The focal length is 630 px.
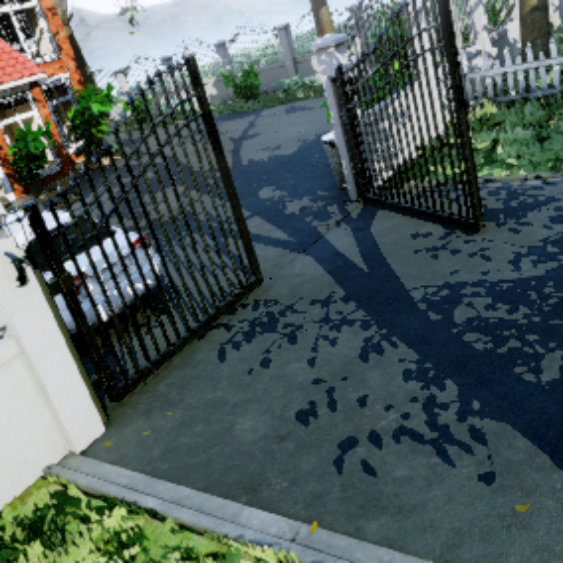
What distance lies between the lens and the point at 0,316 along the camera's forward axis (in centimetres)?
544

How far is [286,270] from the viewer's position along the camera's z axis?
853 cm

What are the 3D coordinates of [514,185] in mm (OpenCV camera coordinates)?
(3413, -1408, 9222)

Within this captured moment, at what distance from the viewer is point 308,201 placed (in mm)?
11181

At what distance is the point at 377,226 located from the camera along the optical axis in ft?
29.9

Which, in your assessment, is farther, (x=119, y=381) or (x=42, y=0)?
(x=42, y=0)

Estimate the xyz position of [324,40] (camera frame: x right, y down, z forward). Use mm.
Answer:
(644, -3598, 9417)

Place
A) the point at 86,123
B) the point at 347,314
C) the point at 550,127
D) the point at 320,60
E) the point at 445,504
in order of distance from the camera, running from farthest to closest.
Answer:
the point at 86,123, the point at 550,127, the point at 320,60, the point at 347,314, the point at 445,504

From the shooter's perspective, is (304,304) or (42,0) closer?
(304,304)

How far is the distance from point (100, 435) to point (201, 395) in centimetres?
102

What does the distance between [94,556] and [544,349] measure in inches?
154

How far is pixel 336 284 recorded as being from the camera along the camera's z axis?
769cm

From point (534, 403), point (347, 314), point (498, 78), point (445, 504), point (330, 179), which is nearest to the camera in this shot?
point (445, 504)

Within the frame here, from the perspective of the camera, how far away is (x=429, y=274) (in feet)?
23.8

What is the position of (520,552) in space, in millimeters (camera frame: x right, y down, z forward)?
(1394, 1574, 3700)

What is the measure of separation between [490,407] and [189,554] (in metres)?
2.48

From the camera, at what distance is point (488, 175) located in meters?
9.97

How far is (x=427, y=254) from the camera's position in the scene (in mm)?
7768

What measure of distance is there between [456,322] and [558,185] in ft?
12.4

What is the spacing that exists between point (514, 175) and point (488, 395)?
5.38 meters

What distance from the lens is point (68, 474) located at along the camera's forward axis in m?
5.57

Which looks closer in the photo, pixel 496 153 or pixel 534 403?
pixel 534 403

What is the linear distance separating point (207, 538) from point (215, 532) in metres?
0.09
